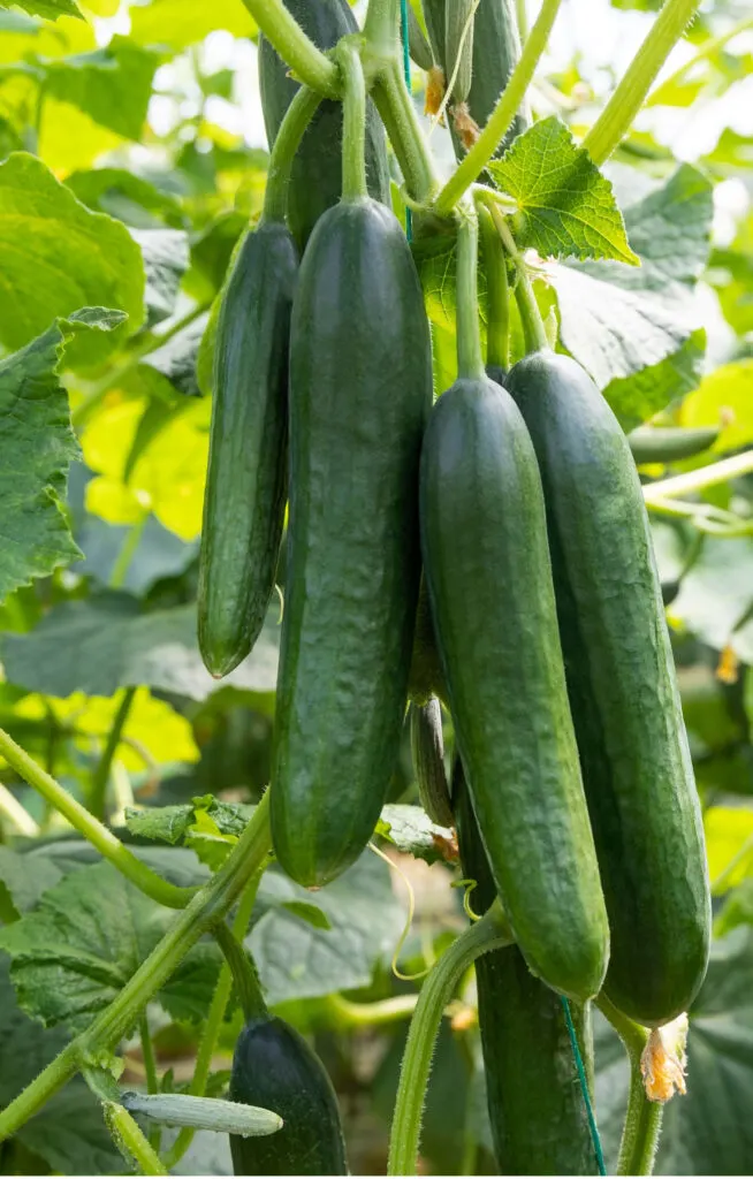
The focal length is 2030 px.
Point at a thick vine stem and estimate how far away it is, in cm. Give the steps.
Position in the image: (430, 1031)
Edges: (387, 1172), (495, 900)
Size in the image = sqrt((495 - 387)**2 + (1172 - 900)**2) = 293 px
Real size ~ 7.5 cm
Distance = focal length * real size / size in the image = 2030 * 7.5 / 293 = 52.0 cm
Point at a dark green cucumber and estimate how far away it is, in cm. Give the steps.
Position in the image: (347, 538)
Edges: (322, 882), (365, 198)
Size in the image = sqrt((365 - 322)**2 + (882 - 198)**2) = 685 px
Real size ~ 16.5 cm
Distance = focal length * real size / size in the image = 2030 * 16.5 / 685 = 48.9 cm
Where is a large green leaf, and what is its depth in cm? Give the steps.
Position in the image: (561, 197)
Edges: (517, 138), (631, 264)
Size in the image = sqrt((631 - 517)**2 + (264 - 138)**2) = 170 px
Real size ~ 4.5 cm
Distance = focal length * real size / size in the image = 2030 * 4.5 / 170 = 53.7 cm
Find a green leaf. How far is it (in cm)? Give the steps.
Position in the image: (640, 296)
Edges: (602, 388), (692, 168)
Size in the image = sqrt((692 - 602)**2 + (388 - 168)**2) = 238 px
Real size ~ 8.8 cm
Distance = focal length * real size / size in the image = 2030 * 8.8 / 238 = 75.1 cm
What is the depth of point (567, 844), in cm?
46.9
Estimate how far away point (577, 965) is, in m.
0.463
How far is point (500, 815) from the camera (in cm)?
47.2
